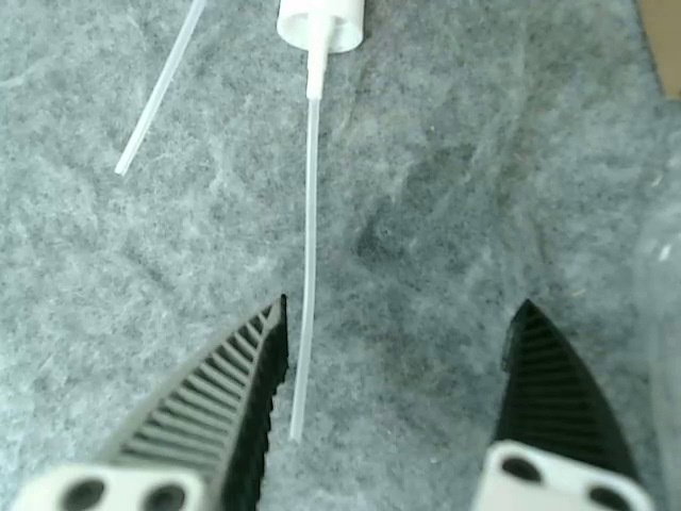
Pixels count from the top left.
The picture puts the surface at column 387, row 49 at a depth of 13.0 centimetres.
The picture puts the surface at column 296, row 362 at a depth of 13.3 centimetres.
The picture puts the surface at column 369, row 385 at a depth of 13.0 centimetres.
The picture puts the surface at column 295, row 101 at a depth of 13.4 centimetres.
The picture puts the surface at column 210, row 325 at a depth of 13.7 centimetres.
The picture puts the surface at column 196, row 301 at a depth of 13.8 centimetres.
The distance of the surface at column 387, row 49 from the surface at column 296, row 362 is about 8.9 centimetres.
The camera is separated from the surface at column 344, row 70 by 13.2 centimetres.
